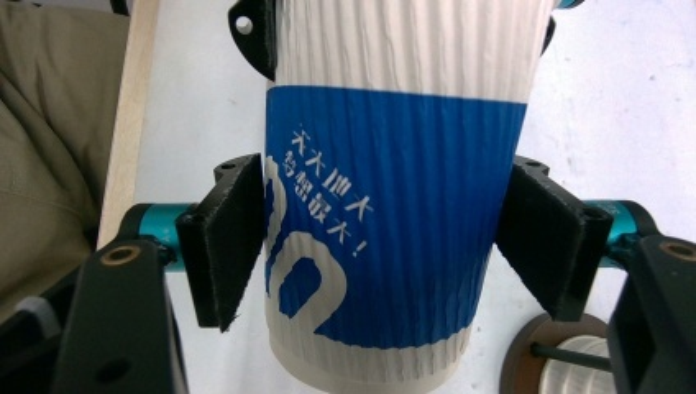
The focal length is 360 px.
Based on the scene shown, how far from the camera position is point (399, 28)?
60 mm

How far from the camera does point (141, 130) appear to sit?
188 millimetres

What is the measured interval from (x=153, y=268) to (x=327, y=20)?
0.053 metres

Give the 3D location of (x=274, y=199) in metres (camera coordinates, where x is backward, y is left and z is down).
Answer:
(-0.085, 0.017, 0.001)

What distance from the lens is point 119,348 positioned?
0.048 meters

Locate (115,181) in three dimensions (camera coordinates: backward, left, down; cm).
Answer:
(-17.9, 11.7, -0.7)

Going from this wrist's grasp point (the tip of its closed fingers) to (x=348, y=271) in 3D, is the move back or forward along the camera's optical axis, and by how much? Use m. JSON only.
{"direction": "back", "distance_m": 0.033}

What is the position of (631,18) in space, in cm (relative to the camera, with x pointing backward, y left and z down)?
(-34.0, -27.2, -17.0)

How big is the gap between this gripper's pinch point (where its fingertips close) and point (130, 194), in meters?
0.137

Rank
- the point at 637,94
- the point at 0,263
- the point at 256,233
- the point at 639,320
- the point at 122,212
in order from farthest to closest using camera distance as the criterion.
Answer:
the point at 637,94
the point at 0,263
the point at 122,212
the point at 256,233
the point at 639,320

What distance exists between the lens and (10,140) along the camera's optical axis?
228 millimetres

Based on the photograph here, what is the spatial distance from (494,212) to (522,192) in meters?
0.011

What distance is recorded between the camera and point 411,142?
68 mm

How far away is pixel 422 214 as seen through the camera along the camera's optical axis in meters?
0.073

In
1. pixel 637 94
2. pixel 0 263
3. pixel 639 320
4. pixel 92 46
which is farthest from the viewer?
pixel 637 94

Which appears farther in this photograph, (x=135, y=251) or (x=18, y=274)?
(x=18, y=274)

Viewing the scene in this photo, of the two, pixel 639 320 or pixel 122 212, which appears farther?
pixel 122 212

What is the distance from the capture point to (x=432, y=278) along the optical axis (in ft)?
0.263

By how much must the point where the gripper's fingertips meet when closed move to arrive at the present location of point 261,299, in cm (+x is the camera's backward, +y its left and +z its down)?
(-7.4, 5.4, 4.8)

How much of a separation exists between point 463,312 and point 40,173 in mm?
276

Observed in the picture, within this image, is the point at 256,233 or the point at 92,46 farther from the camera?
the point at 92,46

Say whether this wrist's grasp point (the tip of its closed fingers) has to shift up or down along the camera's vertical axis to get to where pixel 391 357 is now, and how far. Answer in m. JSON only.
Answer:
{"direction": "down", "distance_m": 0.039}

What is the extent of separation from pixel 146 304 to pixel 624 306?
0.280 feet

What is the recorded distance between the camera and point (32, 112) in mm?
248

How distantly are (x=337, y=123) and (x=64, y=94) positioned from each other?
11.52 inches

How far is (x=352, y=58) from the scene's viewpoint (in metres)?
0.064
